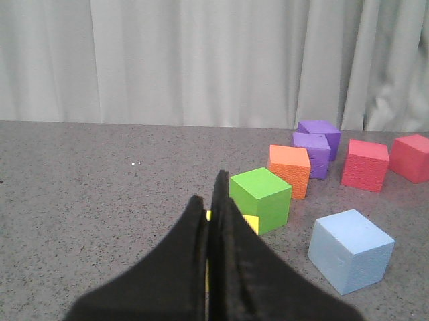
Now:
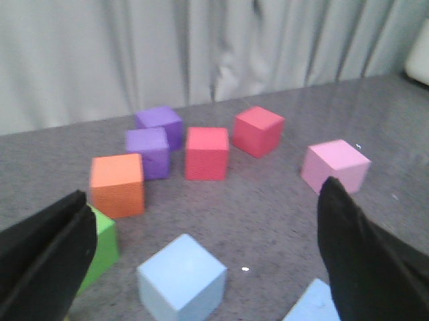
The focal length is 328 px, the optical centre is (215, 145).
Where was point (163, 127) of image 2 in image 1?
[325, 135]
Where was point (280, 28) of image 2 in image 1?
out of view
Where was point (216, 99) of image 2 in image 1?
[368, 129]
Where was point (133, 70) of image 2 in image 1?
[299, 90]
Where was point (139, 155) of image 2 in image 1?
[306, 150]
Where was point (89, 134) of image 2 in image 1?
[254, 136]
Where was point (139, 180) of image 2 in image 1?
[307, 165]
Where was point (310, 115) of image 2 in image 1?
out of view
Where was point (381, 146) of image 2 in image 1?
out of view
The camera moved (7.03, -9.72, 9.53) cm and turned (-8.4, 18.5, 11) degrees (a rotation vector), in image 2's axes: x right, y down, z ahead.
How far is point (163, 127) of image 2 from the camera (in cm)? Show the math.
Same point in image 1: (325, 135)
Lens distortion: small
Without the rotation = (325, 135) rotated by (8.4, -18.5, -11) degrees = (208, 78)
Shift in y = 78 − 127 = -49 px
Pixels from centre = 78 − 145 = -67 px
Depth = (focal length × move down − pixels from centre × move ahead) / shift = (328 × (-9.72) − (-67) × 9.53) / (-49) = (-3188.16 − (-638.51)) / (-49) = -2549.65 / (-49) = 52.0 cm
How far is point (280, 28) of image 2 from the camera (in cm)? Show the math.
Same point in image 1: out of view, so can't triangulate
Depth ≈ 70.5 cm
